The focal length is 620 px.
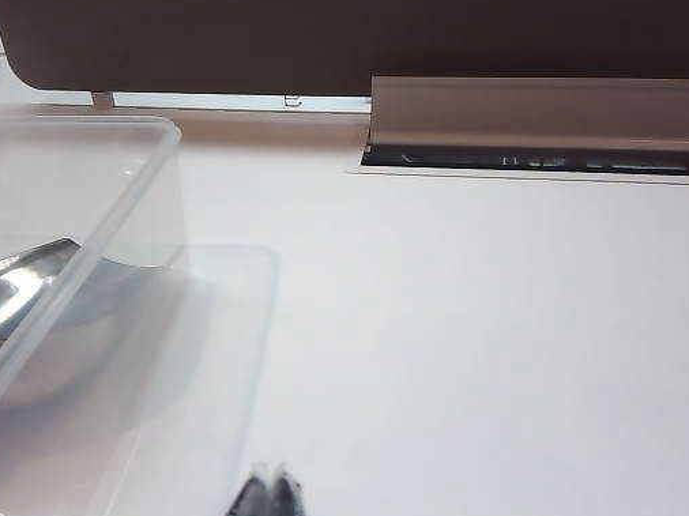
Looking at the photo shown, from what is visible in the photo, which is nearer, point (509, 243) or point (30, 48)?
point (509, 243)

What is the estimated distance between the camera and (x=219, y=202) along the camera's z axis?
19.94 inches

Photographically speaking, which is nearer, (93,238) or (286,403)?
(93,238)

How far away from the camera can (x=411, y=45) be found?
61.5 cm

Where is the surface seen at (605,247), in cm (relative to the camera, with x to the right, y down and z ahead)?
(17.8, -0.8, 43.2)

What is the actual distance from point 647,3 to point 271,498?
611mm

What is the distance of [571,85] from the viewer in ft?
1.910

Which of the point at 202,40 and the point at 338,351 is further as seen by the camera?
the point at 202,40

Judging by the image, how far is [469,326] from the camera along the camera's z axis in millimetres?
362

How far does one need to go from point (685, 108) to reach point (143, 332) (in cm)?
51.0

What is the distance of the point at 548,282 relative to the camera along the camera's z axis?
15.68 inches

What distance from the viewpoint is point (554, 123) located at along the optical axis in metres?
0.597

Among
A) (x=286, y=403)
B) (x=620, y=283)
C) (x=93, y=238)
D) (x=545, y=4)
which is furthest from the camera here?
(x=545, y=4)

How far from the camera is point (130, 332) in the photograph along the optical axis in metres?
0.362

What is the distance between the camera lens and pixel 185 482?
0.275 m

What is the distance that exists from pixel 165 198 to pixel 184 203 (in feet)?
0.449

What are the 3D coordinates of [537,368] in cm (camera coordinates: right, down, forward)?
(10.1, 5.8, 33.1)

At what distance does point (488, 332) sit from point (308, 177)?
244 millimetres

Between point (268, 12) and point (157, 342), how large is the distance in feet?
1.285

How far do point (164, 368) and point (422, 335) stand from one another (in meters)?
0.146

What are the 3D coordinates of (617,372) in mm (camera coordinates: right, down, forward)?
(140, 59, 327)

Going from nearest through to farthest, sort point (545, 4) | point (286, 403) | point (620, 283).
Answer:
point (286, 403) < point (620, 283) < point (545, 4)

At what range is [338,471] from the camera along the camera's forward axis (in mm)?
276
